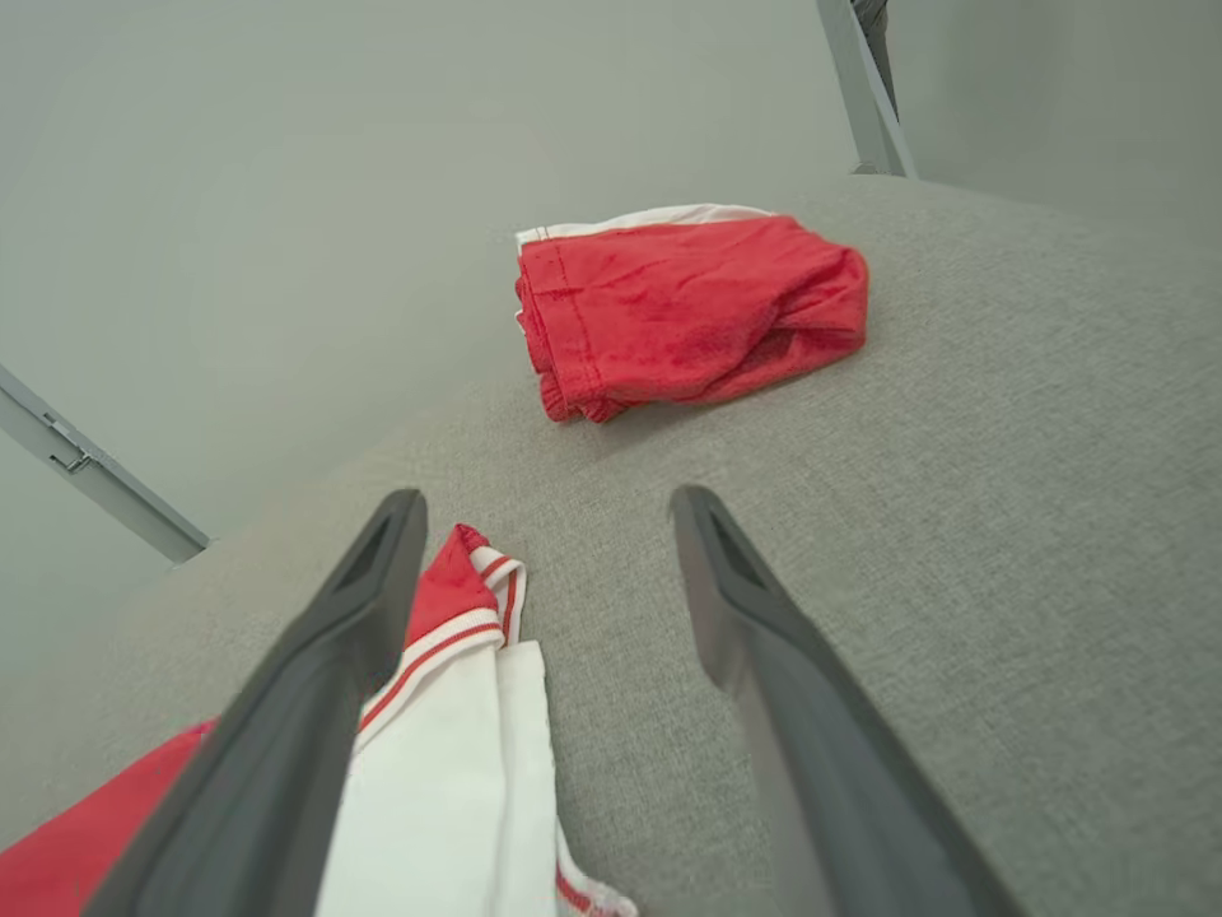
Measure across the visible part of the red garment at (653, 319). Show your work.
Real size: about 14.2 cm
Edge pixels: (526, 336), (865, 292)
Size in pixels = sqrt((865 - 526)^2 + (336 - 292)^2) = 342 px
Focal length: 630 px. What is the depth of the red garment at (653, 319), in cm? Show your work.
Distance from the camera = focal length * real size / size in pixels = 630 * 14.2 / 342 = 26.2 cm
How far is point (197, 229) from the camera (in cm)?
64.0
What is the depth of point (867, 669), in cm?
17.3
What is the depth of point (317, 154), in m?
0.611
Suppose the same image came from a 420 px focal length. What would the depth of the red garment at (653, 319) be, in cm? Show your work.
Distance from the camera = focal length * real size / size in pixels = 420 * 14.2 / 342 = 17.4 cm
